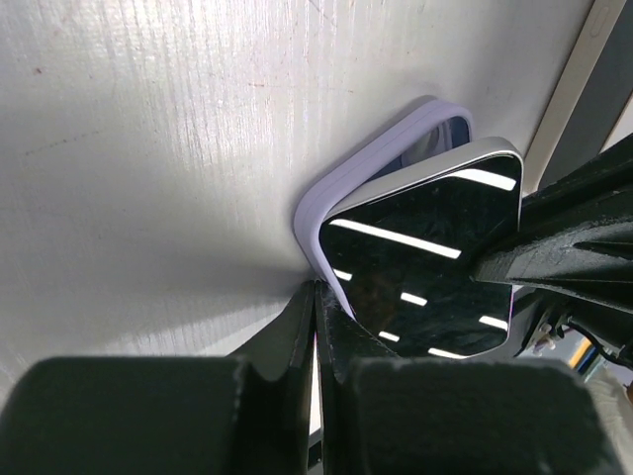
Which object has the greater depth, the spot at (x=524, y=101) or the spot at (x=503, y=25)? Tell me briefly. I think the spot at (x=524, y=101).
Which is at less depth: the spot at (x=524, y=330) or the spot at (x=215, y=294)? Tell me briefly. The spot at (x=215, y=294) is closest.
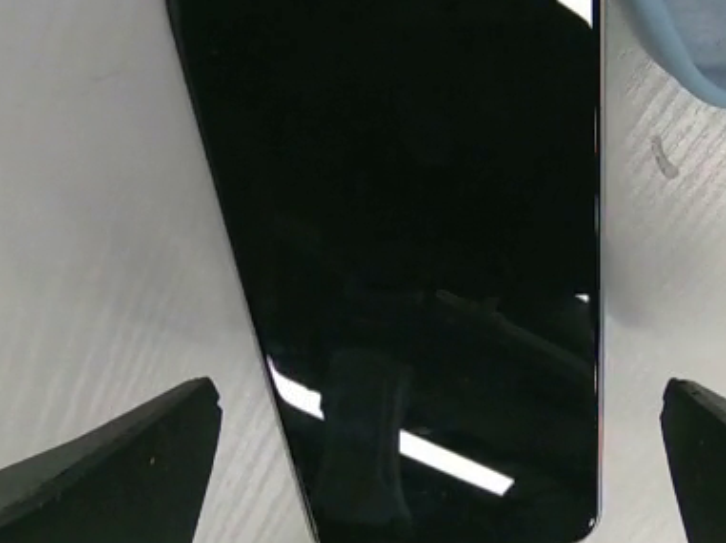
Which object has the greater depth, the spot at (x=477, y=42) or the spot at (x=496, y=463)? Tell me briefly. I think the spot at (x=496, y=463).
